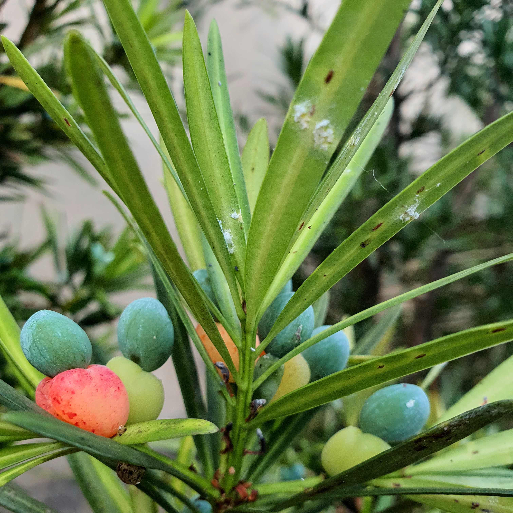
| camera-to-plant stem distance (centimetres) | 8.9 |
| nearer of the teal ovoid seed seen at <145, 333> and pixel <297, 207> | pixel <297, 207> |
| camera-to-orange receptacle seen at <215, 351> distance (centimetres) | 9.7 |
| camera-to-pixel <73, 378> distance (centimetres) | 8.0 |
| pixel <50, 404> distance from lens (centimetres) | 8.1 |
| pixel <409, 393> range from camera (centimetres) | 9.6 |
